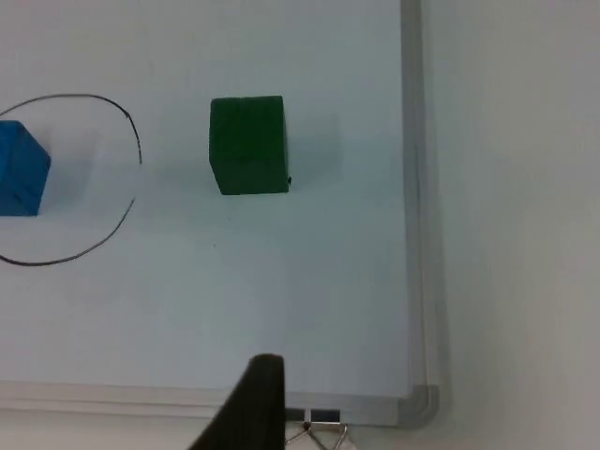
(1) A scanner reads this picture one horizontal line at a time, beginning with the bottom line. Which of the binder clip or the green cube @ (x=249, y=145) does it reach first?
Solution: The binder clip
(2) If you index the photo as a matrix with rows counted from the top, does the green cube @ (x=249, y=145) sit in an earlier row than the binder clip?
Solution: Yes
